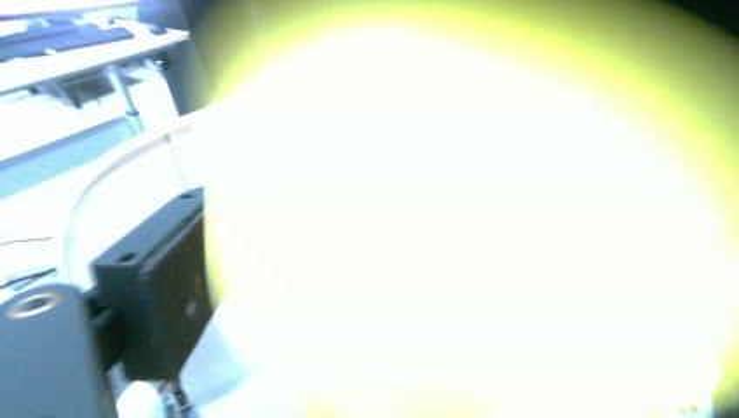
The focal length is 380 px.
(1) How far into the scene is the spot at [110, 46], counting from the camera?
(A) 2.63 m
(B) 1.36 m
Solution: (B) 1.36 m
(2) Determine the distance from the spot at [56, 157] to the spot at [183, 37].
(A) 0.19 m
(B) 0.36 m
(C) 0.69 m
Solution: (C) 0.69 m
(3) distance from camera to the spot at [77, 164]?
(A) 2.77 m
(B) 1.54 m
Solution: (B) 1.54 m
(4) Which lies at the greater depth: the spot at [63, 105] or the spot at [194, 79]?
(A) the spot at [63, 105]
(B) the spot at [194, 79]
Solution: (A) the spot at [63, 105]
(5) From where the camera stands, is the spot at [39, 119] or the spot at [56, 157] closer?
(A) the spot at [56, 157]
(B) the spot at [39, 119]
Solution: (A) the spot at [56, 157]
